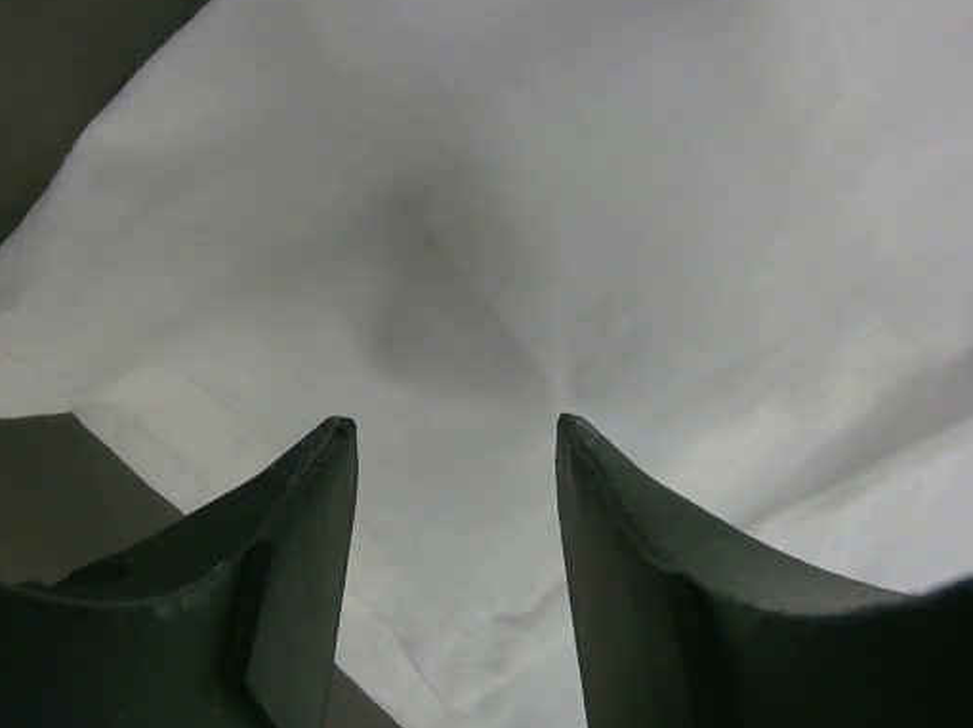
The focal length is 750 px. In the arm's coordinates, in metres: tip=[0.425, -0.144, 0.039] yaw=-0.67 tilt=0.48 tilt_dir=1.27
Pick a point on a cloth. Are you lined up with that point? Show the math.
Cloth: pixel (674, 161)
Spot straight below the gripper: (469, 391)
Error right in the image ≈ 0.038 m
Error up in the image ≈ 0.052 m
Image right, in the arm's axes = (cos(yaw), sin(yaw)) = (cos(-0.67), sin(-0.67)) = (0.784, -0.621)
Image up, in the arm's axes = (-sin(yaw), cos(yaw)) = (0.621, 0.784)
Move = error right × image right + error up × image up = 0.038 × (0.784, -0.621) + 0.052 × (0.621, 0.784) = (0.062, 0.017) m
Goal = tip + move = (0.425, -0.144) + (0.062, 0.017) = (0.487, -0.127) m
Distance to move = √(0.062² + 0.017²) = 0.064 m
Lined up (within 0.02 m)? 0.064 ≥ 0.02, so no
